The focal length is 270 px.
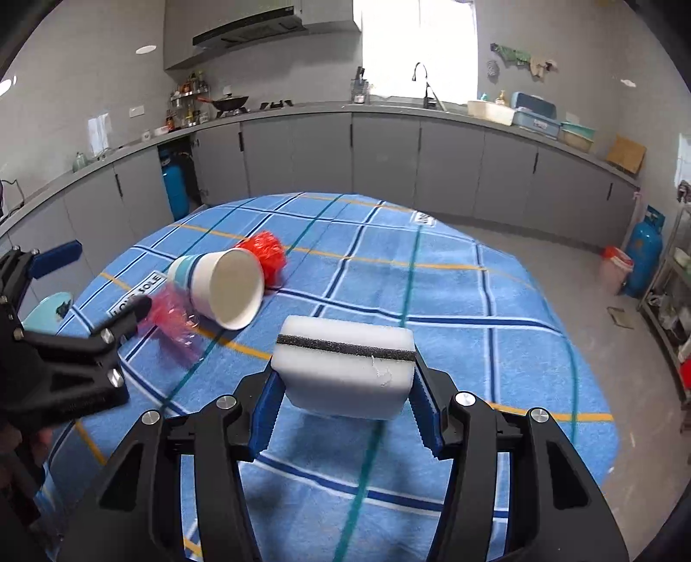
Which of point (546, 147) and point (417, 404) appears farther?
point (546, 147)

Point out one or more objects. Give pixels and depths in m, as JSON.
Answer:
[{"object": "sponge", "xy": [346, 367], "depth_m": 0.095}, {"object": "cup", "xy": [224, 285], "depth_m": 0.212}, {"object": "tablecloth", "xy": [454, 302], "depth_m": 0.237}]

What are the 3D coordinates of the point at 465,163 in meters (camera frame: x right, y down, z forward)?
(0.793, -0.774, 1.471)

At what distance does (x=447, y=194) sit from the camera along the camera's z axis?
5.369ft

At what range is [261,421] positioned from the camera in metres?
0.072

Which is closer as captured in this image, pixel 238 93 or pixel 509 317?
pixel 509 317

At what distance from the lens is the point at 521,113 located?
1328 millimetres

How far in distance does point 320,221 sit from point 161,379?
0.300 meters

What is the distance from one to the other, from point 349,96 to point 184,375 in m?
2.282

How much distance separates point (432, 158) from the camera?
4.955 ft

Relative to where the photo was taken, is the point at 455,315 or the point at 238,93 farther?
the point at 238,93

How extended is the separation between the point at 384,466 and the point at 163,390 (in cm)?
17.7

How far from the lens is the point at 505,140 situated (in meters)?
1.298

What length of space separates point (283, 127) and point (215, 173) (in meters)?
0.711

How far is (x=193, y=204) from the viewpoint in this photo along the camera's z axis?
1.954m

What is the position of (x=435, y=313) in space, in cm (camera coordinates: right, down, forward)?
(8.4, 2.7, 23.1)

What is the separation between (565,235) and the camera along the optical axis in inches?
60.58

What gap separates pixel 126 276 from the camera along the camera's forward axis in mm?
290
